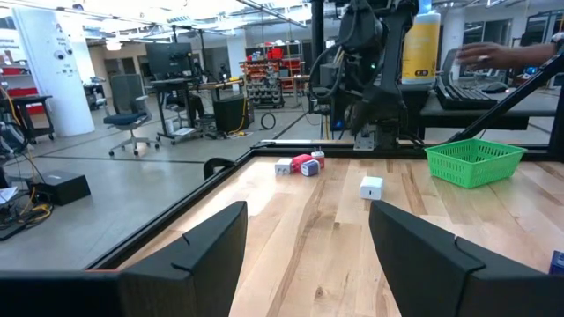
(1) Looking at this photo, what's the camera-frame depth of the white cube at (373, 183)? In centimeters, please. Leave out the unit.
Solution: 52.2
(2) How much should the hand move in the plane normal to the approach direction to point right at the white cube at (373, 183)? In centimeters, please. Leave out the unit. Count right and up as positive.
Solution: [15.0, -16.1]
